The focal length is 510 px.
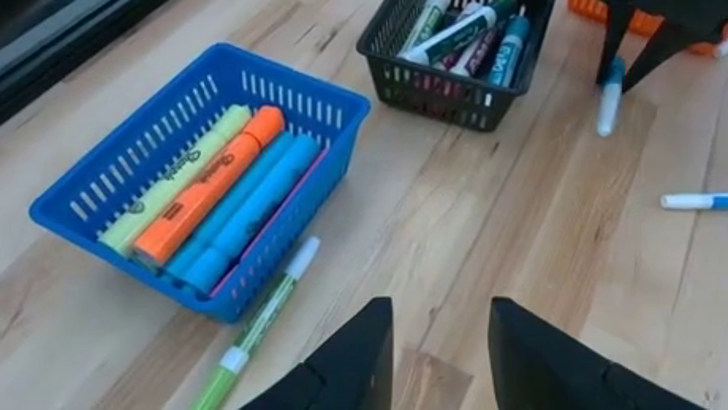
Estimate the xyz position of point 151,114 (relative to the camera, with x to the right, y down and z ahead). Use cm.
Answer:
(-12.0, -5.1, 30.1)

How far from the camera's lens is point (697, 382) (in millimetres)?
256

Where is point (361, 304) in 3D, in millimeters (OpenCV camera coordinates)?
(-1, 56, 287)

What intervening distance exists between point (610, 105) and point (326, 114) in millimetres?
210

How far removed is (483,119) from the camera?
1.157 feet

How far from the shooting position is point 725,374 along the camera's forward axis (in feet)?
0.845

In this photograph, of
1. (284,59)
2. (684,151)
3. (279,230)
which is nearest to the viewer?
(279,230)

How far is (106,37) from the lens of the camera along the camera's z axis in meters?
0.420

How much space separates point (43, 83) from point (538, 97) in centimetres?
36.3

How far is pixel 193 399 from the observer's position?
0.257 m

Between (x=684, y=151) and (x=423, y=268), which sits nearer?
(x=423, y=268)

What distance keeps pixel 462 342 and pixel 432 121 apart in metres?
0.168

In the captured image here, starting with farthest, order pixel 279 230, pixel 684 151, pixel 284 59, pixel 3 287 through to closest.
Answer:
pixel 284 59 → pixel 684 151 → pixel 3 287 → pixel 279 230

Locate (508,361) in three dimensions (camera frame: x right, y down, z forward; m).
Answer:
(0.026, 0.028, 0.089)

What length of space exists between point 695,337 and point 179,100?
328 millimetres

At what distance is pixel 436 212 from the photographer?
0.323 m

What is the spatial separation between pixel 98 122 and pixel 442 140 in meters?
0.240

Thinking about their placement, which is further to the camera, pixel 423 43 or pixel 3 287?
pixel 423 43

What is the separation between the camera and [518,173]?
0.342 meters

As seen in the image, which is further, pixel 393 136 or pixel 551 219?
pixel 393 136

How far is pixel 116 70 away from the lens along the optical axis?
40.5cm

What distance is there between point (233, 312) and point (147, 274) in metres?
0.047

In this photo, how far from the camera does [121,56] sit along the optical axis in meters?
0.414
